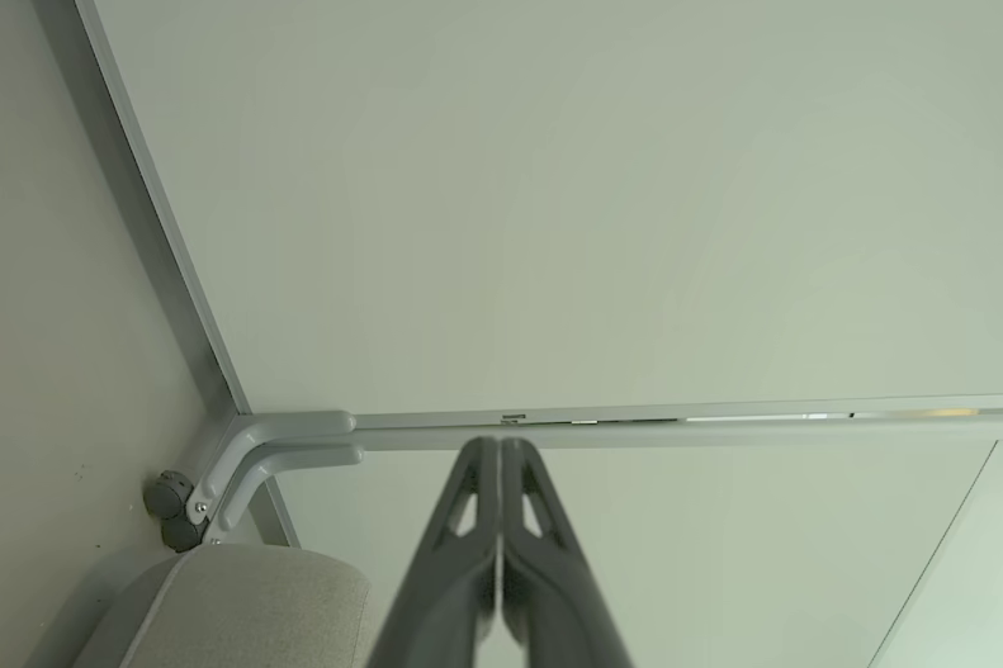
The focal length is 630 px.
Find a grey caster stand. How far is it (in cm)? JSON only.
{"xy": [261, 448], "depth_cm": 98.5}
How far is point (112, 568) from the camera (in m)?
0.746
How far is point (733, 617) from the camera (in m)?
1.219
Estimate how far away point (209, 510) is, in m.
0.863
